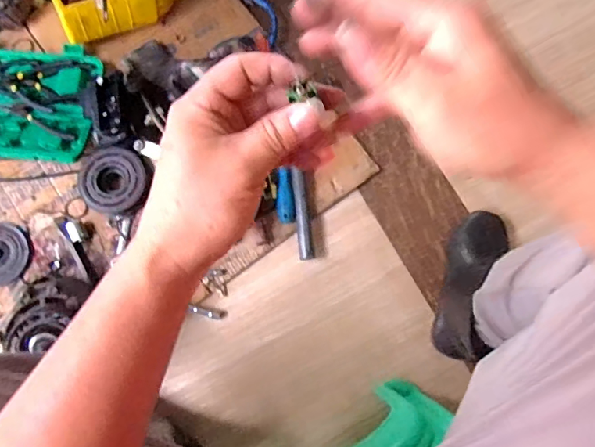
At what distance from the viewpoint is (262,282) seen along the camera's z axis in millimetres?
787

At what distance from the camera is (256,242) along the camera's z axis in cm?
78.8

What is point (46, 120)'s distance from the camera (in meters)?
0.793

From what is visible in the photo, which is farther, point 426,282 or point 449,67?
point 426,282

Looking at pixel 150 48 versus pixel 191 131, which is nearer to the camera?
pixel 191 131

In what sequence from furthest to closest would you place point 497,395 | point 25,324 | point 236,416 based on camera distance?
1. point 236,416
2. point 25,324
3. point 497,395

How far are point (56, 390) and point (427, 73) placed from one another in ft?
0.780

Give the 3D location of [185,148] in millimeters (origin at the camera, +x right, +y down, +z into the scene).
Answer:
(-62, -41, 252)

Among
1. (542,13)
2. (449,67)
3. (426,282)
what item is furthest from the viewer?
(542,13)

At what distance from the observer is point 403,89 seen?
223mm

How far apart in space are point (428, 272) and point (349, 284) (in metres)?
0.133

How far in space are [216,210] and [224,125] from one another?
49 mm

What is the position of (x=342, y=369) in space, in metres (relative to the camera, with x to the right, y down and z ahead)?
(0.071, 0.235, 0.777)

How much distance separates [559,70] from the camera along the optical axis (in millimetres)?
1013

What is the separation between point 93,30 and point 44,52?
0.435 ft

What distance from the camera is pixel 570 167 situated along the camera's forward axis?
227 mm

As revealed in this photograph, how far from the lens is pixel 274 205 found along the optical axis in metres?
0.798

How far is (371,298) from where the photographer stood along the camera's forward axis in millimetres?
802

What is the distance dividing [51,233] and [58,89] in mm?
267

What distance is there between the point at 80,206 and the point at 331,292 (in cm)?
45.8

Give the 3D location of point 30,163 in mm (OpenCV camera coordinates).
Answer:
(-478, -107, 796)

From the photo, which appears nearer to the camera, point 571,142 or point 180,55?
point 571,142

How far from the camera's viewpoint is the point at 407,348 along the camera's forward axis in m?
0.787
